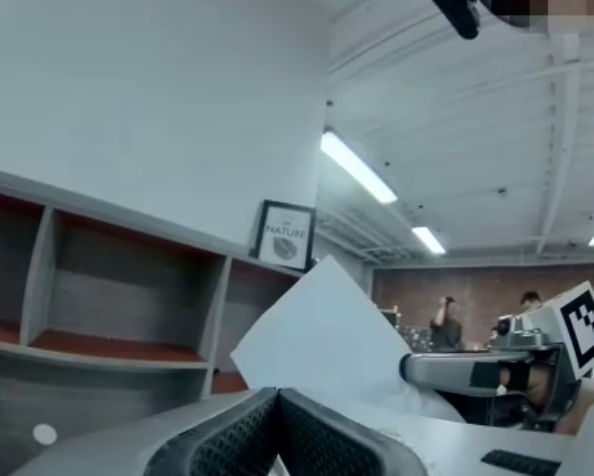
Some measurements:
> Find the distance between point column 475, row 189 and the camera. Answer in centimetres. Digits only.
262
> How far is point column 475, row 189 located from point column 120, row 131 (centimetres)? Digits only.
345
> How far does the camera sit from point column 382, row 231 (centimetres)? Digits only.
424
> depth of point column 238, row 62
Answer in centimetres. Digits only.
68
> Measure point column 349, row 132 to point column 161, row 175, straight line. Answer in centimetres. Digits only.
215
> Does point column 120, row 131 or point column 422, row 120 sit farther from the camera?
point column 422, row 120
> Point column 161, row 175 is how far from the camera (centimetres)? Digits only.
48
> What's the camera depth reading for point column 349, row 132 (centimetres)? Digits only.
225
